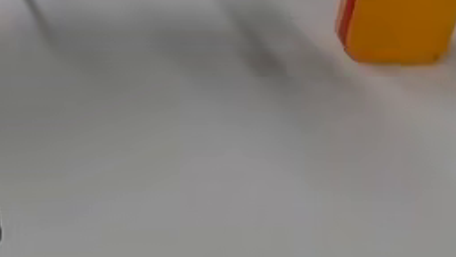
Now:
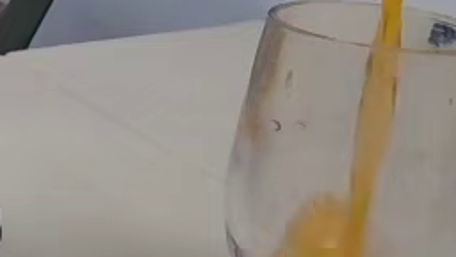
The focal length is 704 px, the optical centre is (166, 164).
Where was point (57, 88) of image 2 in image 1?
out of view
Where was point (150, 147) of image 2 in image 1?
out of view
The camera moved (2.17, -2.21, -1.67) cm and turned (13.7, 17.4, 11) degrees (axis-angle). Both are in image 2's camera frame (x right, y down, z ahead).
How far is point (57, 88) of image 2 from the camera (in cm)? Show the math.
Same point in image 1: out of view, so can't triangulate
Depth ≈ 67.6 cm
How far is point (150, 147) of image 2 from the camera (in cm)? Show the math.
Same point in image 1: out of view, so can't triangulate
Depth ≈ 55.3 cm
